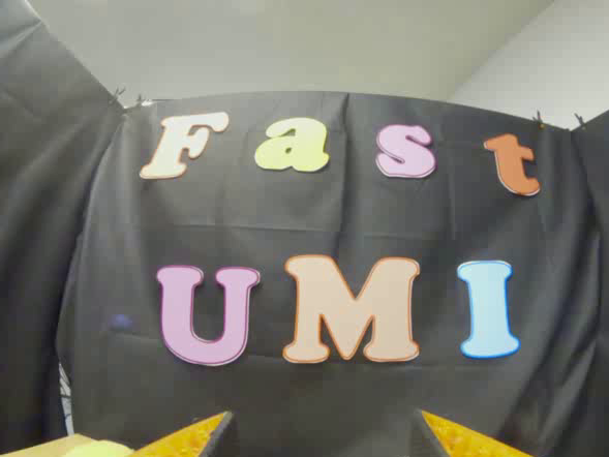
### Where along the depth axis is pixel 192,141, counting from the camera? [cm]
I'd estimate 114.5 cm.

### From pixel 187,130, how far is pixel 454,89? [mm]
I get 2160 mm.

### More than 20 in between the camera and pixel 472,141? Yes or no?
yes

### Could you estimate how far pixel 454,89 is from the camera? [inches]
Approximately 92.1 in.

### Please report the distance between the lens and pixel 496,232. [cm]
The depth is 89.9 cm.

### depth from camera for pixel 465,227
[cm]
Close to 91.7 cm.

